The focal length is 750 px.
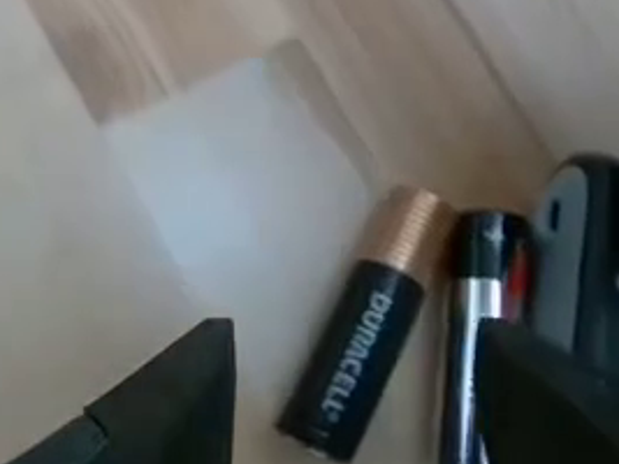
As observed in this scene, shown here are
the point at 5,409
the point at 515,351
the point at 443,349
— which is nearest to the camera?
the point at 515,351

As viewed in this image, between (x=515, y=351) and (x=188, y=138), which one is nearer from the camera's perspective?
(x=515, y=351)

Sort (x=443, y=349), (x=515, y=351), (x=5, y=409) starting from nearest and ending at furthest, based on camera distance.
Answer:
(x=515, y=351) < (x=5, y=409) < (x=443, y=349)

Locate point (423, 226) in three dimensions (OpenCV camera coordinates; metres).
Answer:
(0.021, -0.001, 0.143)

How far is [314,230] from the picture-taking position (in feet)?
0.46

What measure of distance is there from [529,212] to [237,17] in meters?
0.07

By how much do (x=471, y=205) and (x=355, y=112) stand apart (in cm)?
3.0

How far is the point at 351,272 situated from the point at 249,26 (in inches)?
2.07

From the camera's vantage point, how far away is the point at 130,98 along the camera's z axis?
0.14 meters

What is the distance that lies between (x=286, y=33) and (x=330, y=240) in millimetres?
43

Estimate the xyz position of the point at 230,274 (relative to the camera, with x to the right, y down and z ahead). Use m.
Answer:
(-0.014, 0.008, 0.135)

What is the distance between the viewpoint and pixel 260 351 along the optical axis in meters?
0.13

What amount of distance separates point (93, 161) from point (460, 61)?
79 millimetres

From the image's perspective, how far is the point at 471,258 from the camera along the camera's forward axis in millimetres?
141

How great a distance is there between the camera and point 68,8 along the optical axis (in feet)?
0.46

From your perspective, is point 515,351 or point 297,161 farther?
point 297,161

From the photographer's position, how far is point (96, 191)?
13.2cm

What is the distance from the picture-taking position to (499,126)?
0.518 ft

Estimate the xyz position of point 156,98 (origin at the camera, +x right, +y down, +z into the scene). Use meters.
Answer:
(-0.029, -0.025, 0.139)

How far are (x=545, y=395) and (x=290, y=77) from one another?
3.40 inches

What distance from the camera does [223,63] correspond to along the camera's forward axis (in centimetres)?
14.5

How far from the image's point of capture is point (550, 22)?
16.9cm

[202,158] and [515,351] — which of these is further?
[202,158]
